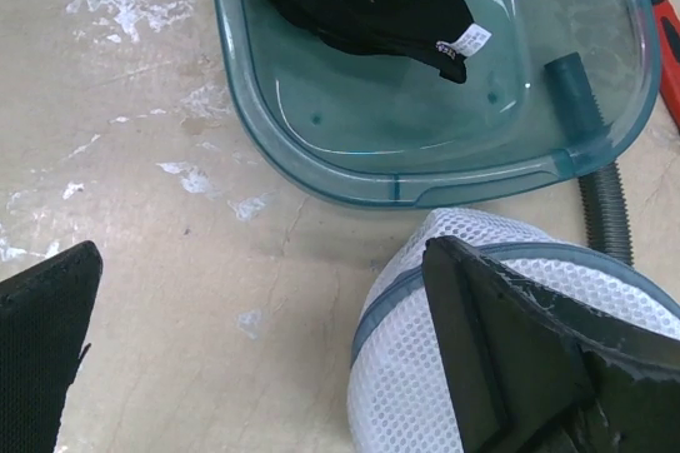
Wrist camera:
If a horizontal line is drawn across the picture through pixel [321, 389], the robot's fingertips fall above it.
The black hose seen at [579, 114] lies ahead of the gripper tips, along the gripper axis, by 18.5 centimetres.
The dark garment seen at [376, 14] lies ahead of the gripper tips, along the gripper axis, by 19.3 centimetres.
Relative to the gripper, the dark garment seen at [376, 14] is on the right.
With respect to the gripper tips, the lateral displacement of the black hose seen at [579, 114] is 19.9 centimetres right.
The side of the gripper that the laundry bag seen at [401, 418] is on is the right.
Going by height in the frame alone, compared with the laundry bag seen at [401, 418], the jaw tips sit higher.
